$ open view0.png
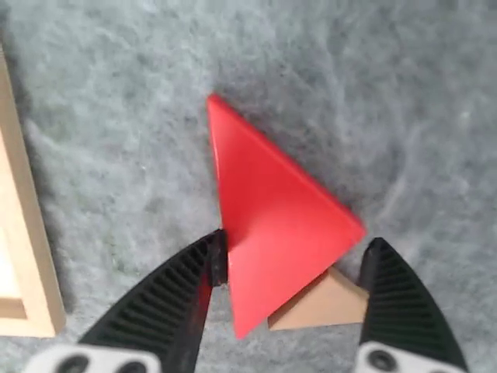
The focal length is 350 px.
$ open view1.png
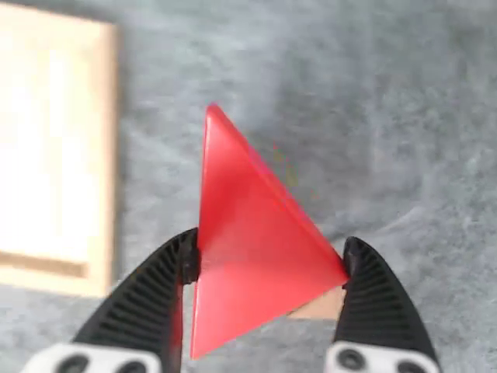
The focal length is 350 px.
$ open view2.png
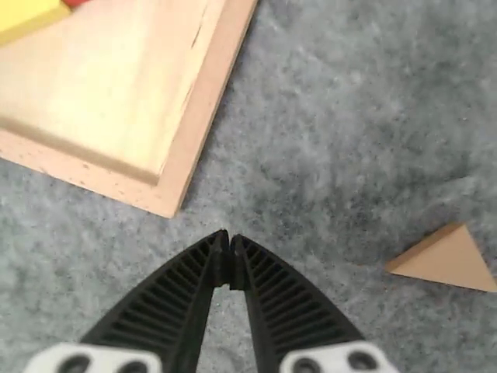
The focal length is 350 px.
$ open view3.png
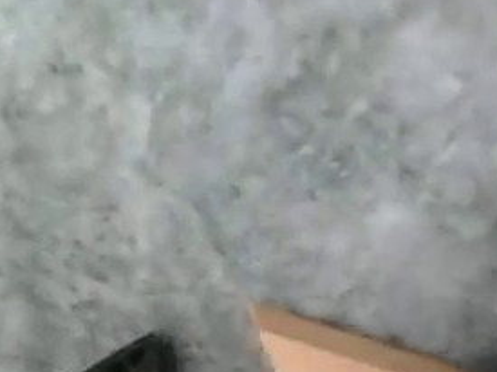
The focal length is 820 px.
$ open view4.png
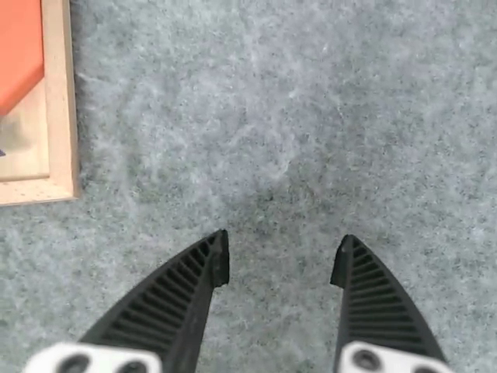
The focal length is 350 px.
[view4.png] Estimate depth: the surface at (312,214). about 0.17 m
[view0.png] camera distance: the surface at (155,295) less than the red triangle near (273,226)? yes
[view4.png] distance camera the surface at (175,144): about 0.17 m
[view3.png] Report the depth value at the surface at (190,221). about 0.10 m
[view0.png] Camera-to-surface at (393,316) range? about 0.09 m
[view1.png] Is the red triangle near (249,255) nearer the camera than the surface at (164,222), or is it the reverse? the red triangle near (249,255)
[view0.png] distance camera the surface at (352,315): about 0.13 m
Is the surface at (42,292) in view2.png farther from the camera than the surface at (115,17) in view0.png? yes
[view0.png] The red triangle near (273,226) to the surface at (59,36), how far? about 0.09 m
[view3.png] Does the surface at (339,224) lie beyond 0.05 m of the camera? yes
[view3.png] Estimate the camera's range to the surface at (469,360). about 0.12 m
